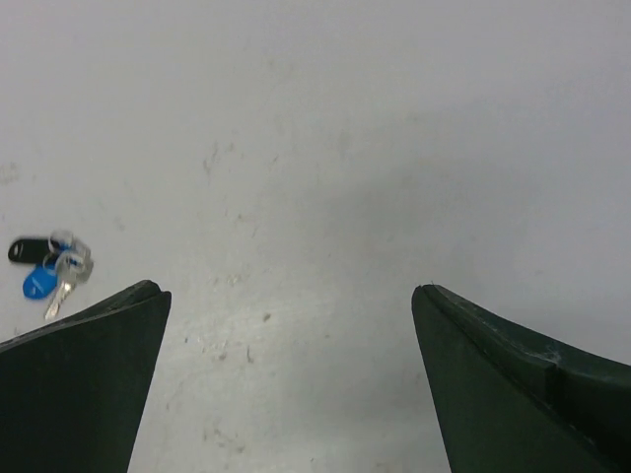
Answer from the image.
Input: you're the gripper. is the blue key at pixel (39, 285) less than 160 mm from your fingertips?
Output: no
